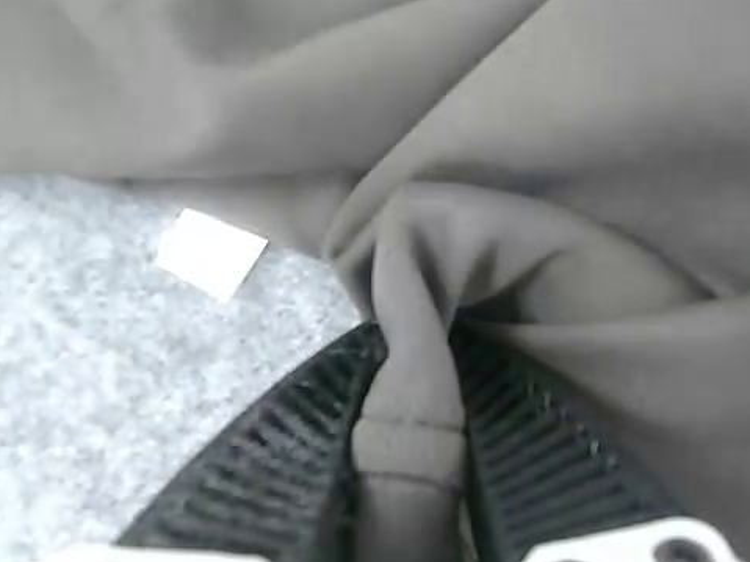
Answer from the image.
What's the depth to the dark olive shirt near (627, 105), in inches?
Looks like 5.2 in.
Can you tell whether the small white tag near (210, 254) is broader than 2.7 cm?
No
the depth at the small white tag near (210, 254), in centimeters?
12.4 cm.
